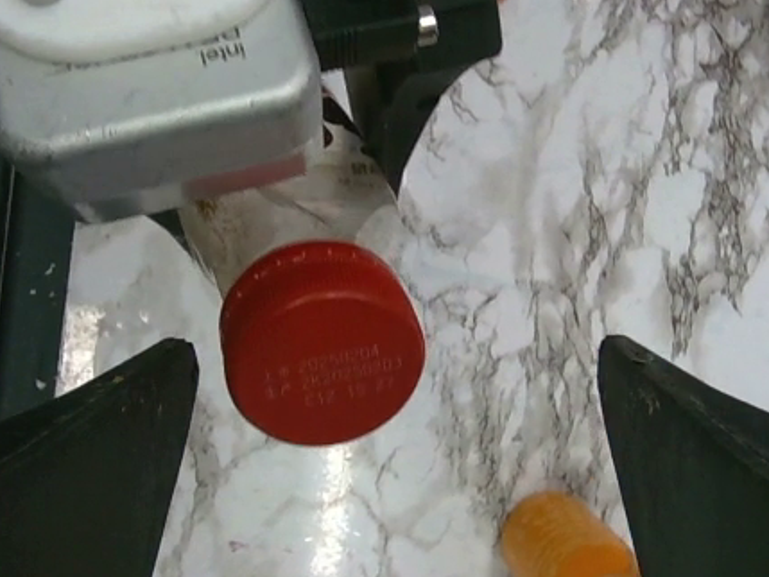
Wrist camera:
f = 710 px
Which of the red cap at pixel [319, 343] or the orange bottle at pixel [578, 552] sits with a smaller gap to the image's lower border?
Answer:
the orange bottle
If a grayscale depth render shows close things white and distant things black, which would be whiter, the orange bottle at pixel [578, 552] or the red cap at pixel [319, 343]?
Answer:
the red cap
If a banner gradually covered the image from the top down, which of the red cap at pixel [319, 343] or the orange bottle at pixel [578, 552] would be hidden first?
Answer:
the red cap
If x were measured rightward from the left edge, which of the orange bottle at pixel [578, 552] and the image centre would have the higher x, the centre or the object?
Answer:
the object
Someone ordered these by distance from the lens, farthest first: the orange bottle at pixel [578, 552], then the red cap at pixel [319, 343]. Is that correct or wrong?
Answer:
correct
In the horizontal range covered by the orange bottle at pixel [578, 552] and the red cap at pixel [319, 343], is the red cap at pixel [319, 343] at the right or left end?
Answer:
left
